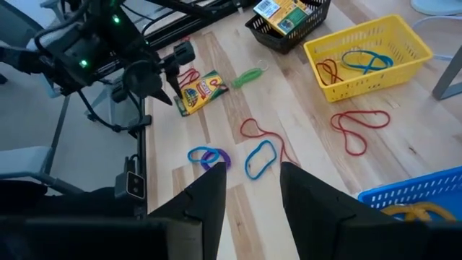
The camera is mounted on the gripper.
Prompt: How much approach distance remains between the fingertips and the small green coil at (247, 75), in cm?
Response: 41.6 centimetres.

